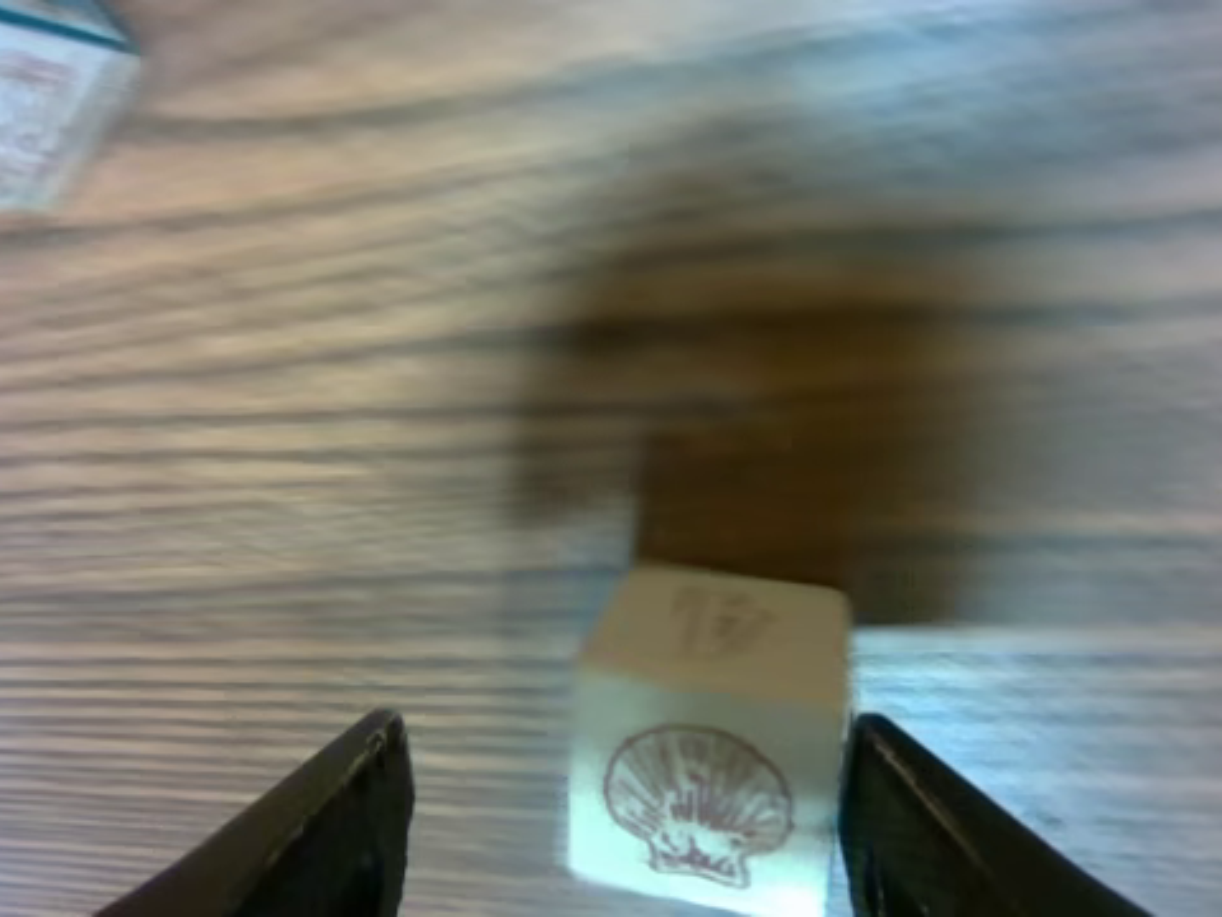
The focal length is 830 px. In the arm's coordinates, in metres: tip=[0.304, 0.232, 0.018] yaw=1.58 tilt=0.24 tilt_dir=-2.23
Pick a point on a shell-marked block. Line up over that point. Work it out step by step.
Shell-marked block: at (711, 739)
Spot straight below the gripper: (619, 757)
Error right in the image ≈ 0.011 m
Error up in the image ≈ 0.006 m
Image right, in the arm's axes = (cos(yaw), sin(yaw)) = (cos(1.58), sin(1.58)) = (-0.009, 1.000)
Image up, in the arm's axes = (-sin(yaw), cos(yaw)) = (-1.000, -0.009)
Move = error right · image right + error up · image up = 0.011 · (-0.009, 1.000) + 0.006 · (-1.000, -0.009) = (-0.006, 0.011) m
Goal = tip + move = (0.304, 0.232) + (-0.006, 0.011) = (0.298, 0.243) m
Length of the move = √((-0.006)² + 0.011²) = 0.013 m
Lined up before the move (within 0.02 m)? 0.013 < 0.02, so yes
